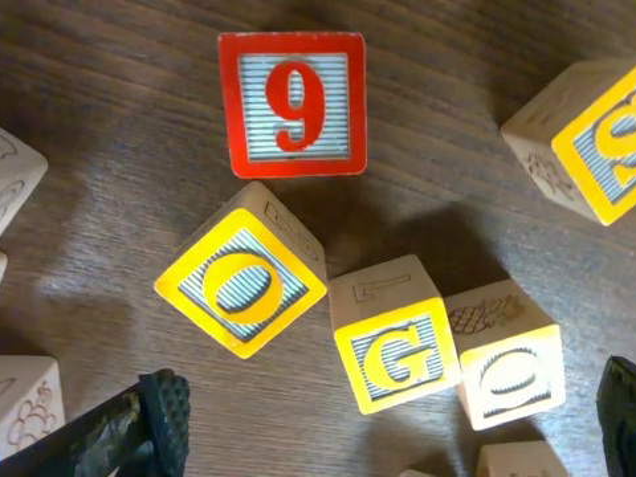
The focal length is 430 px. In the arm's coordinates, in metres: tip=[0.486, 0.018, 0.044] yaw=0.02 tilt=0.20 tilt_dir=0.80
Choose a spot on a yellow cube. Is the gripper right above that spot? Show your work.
Yellow cube: at (388, 313)
Spot straight below the gripper: (364, 341)
Error right in the image ≈ 0.006 m
Error up in the image ≈ 0.009 m
Image right, in the arm's axes = (cos(yaw), sin(yaw)) = (cos(0.02), sin(0.02)) = (1.000, 0.020)
Image up, in the arm's axes = (-sin(yaw), cos(yaw)) = (-0.020, 1.000)
Move = error right * image right + error up * image up = 0.006 * (1.000, 0.020) + 0.009 * (-0.020, 1.000) = (0.006, 0.009) m
Target = tip + move = (0.486, 0.018) + (0.006, 0.009) = (0.492, 0.027) m
Distance to move = sqrt(0.006^2 + 0.009^2) = 0.011 m
Lined up (within 0.02 m)? 0.011 < 0.02, so yes
